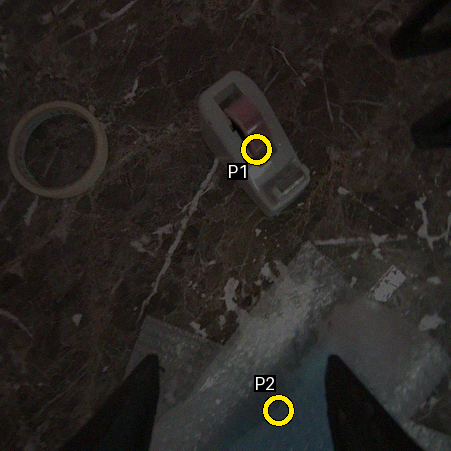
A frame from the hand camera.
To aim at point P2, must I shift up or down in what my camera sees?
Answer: Down
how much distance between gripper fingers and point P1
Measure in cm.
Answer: 16.0 cm
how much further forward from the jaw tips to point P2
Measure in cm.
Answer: 7.4 cm
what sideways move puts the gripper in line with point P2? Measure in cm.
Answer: Right: 3.5 cm
